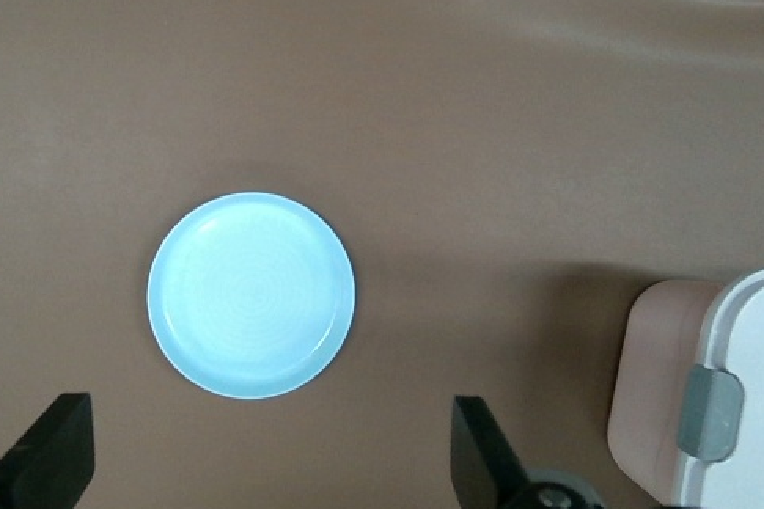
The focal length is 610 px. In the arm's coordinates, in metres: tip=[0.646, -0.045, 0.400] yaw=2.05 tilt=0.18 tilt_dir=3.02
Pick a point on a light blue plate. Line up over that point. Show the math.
Light blue plate: pixel (250, 283)
Going straight down, the gripper lands at: (257, 292)
Error right in the image ~ -0.006 m
Error up in the image ~ 0.009 m
Image right, in the arm's axes = (cos(yaw), sin(yaw)) = (cos(2.05), sin(2.05)) = (-0.461, 0.887)
Image up, in the arm's axes = (-sin(yaw), cos(yaw)) = (-0.887, -0.461)
Move = error right * image right + error up * image up = -0.006 * (-0.461, 0.887) + 0.009 * (-0.887, -0.461) = (-0.005, -0.009) m
Goal = tip + move = (0.646, -0.045) + (-0.005, -0.009) = (0.641, -0.054) m
Distance to move = sqrt((-0.005)**2 + (-0.009)**2) = 0.010 m
Lined up before the move (within 0.02 m)? 0.010 < 0.02, so yes
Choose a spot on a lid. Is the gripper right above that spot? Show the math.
Lid: pixel (742, 428)
Going straight down, the gripper lands at: (257, 292)
Error right in the image ~ 0.350 m
Error up in the image ~ -0.094 m
Image right, in the arm's axes = (cos(yaw), sin(yaw)) = (cos(2.05), sin(2.05)) = (-0.461, 0.887)
Image up, in the arm's axes = (-sin(yaw), cos(yaw)) = (-0.887, -0.461)
Move = error right * image right + error up * image up = 0.350 * (-0.461, 0.887) + (-0.094) * (-0.887, -0.461) = (-0.078, 0.354) m
Goal = tip + move = (0.646, -0.045) + (-0.078, 0.354) = (0.568, 0.309) m
Distance to move = sqrt((-0.078)**2 + 0.354**2) = 0.362 m
Lined up (within 0.02 m)? 0.362 >= 0.02, so no
